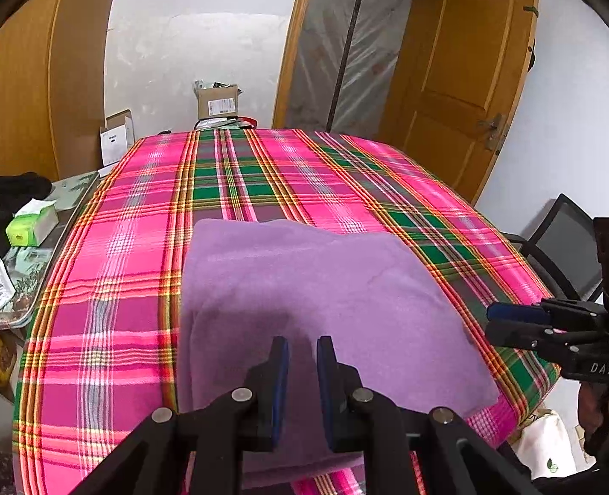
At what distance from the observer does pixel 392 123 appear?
5.324 feet

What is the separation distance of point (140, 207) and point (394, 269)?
1.038ft

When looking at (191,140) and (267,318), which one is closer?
(267,318)

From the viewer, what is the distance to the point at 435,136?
1.222m

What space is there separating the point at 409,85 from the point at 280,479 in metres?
1.899

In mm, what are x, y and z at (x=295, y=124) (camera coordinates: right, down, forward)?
(-60, -842, 1649)

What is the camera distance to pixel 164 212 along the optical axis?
29.4 centimetres

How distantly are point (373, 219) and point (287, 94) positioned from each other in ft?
4.026

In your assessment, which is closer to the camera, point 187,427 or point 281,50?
point 187,427

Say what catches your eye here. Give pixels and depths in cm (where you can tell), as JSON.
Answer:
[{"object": "green tissue box", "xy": [33, 223]}, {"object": "wooden door", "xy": [455, 74], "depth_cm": 99.1}, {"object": "black cloth", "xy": [3, 198]}, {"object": "pink plaid table cover", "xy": [126, 249], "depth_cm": 23.4}, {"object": "black chair", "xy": [562, 244]}, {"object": "purple fleece garment", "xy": [306, 300], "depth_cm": 16.8}]

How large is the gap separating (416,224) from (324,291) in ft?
0.880

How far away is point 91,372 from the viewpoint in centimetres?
12.8

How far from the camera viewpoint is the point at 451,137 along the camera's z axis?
1.111 m

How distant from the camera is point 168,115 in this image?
3.693ft

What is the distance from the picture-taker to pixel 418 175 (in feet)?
1.923

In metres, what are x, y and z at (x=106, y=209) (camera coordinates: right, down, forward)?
(-0.273, -0.060, 0.284)

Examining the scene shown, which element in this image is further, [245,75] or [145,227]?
[245,75]

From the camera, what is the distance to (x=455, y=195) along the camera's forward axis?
0.551 m
